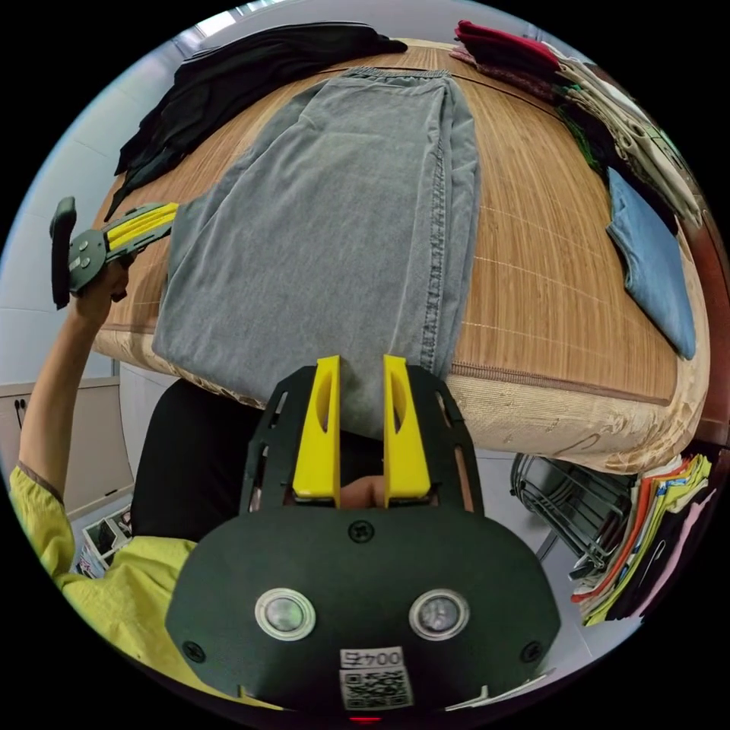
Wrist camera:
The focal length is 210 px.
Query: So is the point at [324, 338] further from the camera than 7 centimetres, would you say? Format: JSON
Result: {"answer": true}
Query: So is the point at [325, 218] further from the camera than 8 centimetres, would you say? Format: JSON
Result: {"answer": true}
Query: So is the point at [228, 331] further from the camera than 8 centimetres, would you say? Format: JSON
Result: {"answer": true}
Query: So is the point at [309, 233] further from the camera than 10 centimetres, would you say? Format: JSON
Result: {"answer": true}
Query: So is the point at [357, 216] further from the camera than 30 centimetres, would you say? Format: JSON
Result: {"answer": false}
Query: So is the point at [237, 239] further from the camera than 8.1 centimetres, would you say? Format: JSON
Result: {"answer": true}
